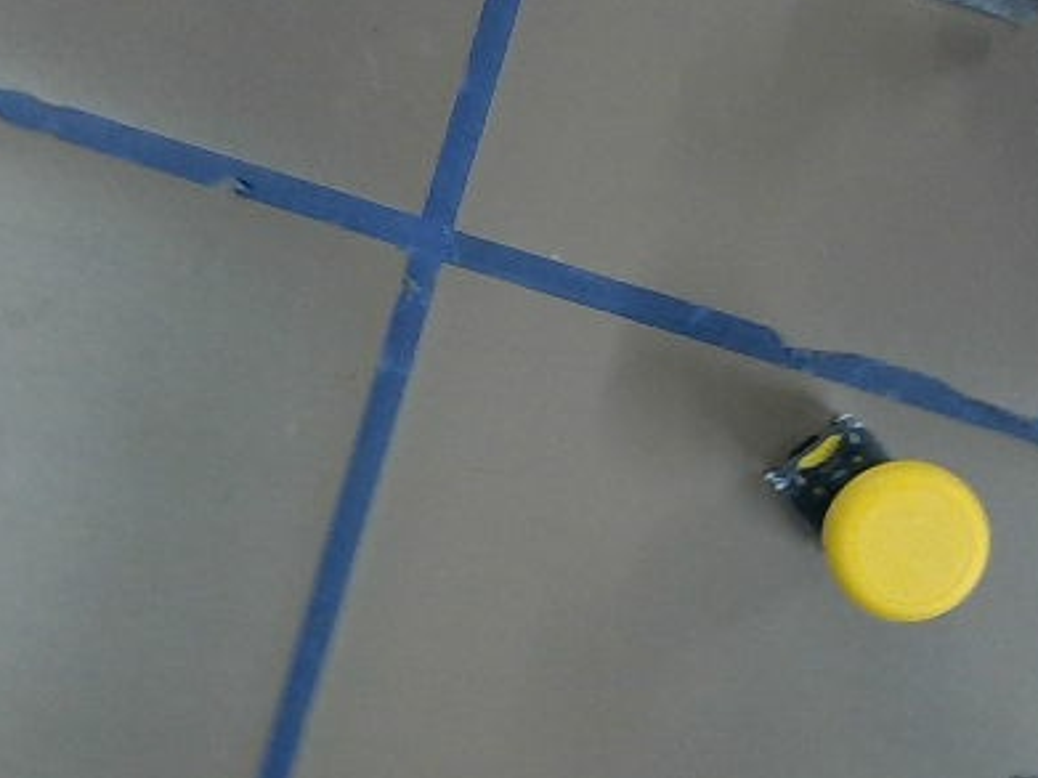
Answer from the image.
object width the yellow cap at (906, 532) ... 4 cm
